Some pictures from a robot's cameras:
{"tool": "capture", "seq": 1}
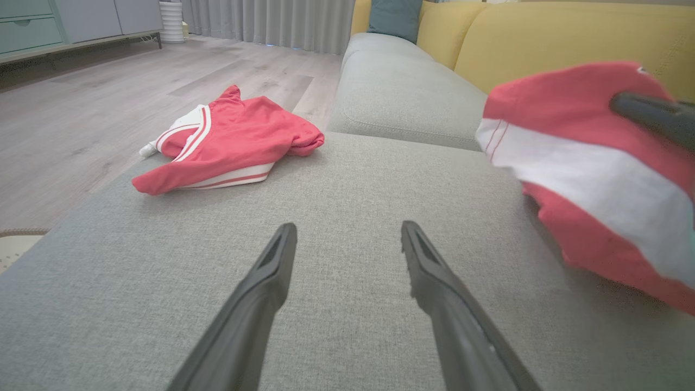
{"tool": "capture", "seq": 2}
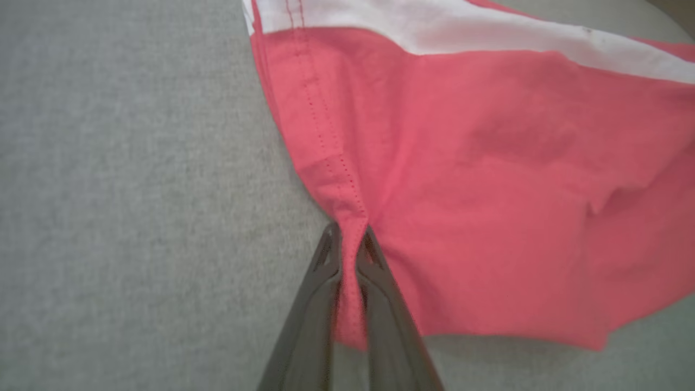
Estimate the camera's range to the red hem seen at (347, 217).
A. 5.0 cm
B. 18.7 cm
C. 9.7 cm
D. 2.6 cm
C.
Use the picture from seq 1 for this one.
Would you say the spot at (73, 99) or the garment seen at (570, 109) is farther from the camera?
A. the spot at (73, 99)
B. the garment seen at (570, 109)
A.
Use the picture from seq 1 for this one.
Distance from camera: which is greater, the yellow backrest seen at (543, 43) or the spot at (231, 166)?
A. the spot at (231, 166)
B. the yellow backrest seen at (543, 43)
B.
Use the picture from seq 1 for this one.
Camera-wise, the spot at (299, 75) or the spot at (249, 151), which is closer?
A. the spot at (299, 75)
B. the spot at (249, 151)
B.
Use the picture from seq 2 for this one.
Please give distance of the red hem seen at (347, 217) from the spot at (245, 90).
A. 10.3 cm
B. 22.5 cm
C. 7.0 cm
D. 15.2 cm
C.
